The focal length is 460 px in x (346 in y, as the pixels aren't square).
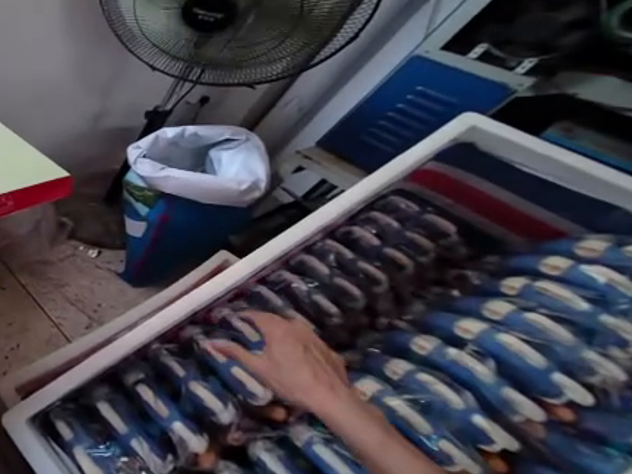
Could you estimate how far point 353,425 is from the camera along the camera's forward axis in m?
0.49

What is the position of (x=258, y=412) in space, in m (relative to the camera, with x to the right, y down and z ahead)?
(-0.078, 0.310, 0.728)

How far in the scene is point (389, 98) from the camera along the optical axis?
1312mm

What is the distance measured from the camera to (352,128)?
1.36 metres

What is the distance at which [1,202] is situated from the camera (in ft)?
1.35

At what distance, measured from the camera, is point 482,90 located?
1.23 meters

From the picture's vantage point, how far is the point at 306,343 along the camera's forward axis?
56.4 centimetres

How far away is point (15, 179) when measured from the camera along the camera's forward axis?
419mm

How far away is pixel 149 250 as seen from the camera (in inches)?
48.70

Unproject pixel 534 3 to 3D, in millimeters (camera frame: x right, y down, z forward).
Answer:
(397, -611, 1155)

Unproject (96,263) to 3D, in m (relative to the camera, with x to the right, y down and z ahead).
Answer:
(-0.591, 0.139, 1.347)

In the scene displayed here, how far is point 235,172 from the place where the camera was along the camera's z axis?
1304 millimetres
